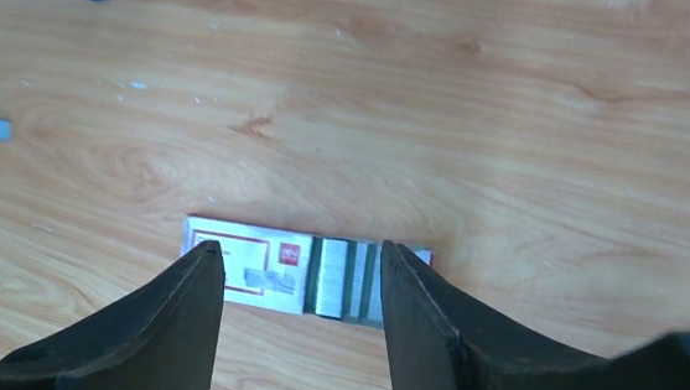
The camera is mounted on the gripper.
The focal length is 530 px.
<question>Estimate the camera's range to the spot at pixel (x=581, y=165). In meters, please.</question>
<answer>Around 0.238 meters.</answer>
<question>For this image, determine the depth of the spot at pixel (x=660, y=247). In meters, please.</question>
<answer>Approximately 0.230 meters.</answer>
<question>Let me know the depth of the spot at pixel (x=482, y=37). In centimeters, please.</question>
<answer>Roughly 25.0 centimeters.</answer>
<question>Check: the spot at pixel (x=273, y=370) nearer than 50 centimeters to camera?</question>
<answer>yes</answer>
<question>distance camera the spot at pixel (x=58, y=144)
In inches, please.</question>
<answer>Maybe 11.7 inches.</answer>
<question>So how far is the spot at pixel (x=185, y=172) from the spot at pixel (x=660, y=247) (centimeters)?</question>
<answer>Roughly 22.4 centimeters.</answer>
